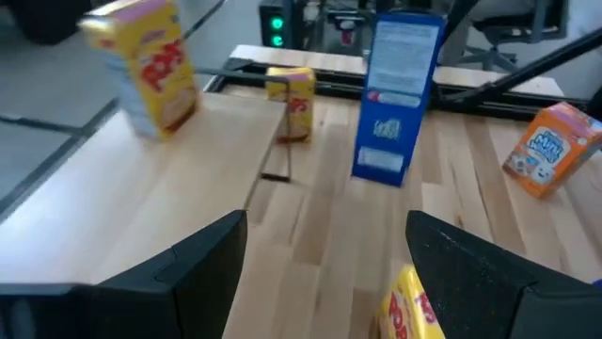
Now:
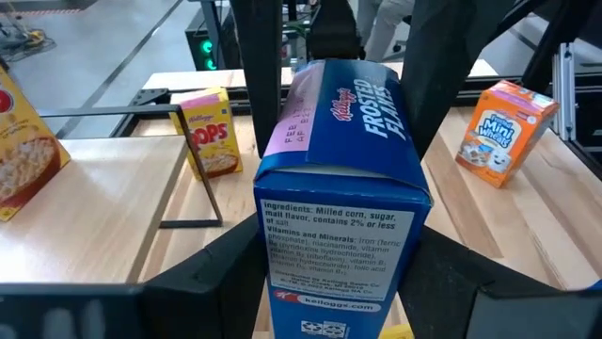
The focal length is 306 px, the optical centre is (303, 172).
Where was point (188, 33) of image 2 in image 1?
[262, 7]
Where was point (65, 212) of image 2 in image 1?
[202, 143]
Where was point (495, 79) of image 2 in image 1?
[559, 100]
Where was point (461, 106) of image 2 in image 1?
[518, 120]
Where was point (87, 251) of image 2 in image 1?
[219, 172]
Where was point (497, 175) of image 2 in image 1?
[538, 186]
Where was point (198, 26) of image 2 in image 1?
[272, 2]
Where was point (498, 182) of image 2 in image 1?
[538, 192]
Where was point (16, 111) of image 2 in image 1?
[183, 65]
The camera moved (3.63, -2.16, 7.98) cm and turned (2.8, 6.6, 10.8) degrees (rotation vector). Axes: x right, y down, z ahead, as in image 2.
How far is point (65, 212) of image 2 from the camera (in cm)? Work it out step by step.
Match in image 1: (202, 143)
Lens distortion: small
Without the rotation = (202, 143) rotated by (-2.8, -6.6, -10.8) degrees = (159, 181)
Shift in x = 159 - 65 = 94 px
Pixels from centre = 159 - 303 = -144 px
Depth = (focal length * move right - pixels from centre * move ahead) / shift = (306 * 3.63 - (-144) * 7.98) / 94 = (1110.78 - (-1149.12)) / 94 = 2259.9 / 94 = 24.0 cm
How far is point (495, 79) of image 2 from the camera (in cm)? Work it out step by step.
Match in image 1: (559, 100)
Lens distortion: small
Without the rotation = (559, 100) rotated by (-2.8, -6.6, -10.8) degrees = (487, 81)
Shift in x = 487 - 495 = -8 px, too small to triangulate
Estimated depth ~ 59.2 cm
